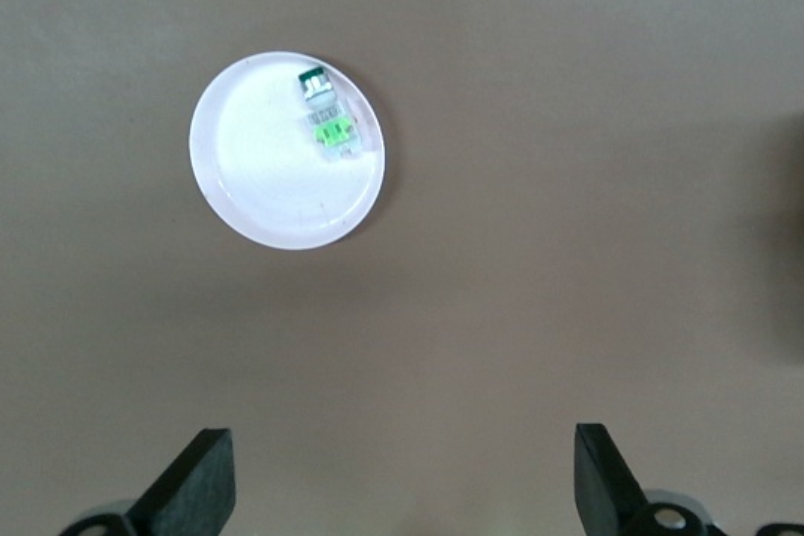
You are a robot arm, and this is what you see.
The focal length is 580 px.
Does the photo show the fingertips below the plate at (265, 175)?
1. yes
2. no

1

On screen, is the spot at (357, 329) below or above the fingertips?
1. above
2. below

1

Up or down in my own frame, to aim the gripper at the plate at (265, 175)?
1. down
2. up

2

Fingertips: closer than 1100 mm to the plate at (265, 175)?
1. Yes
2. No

1

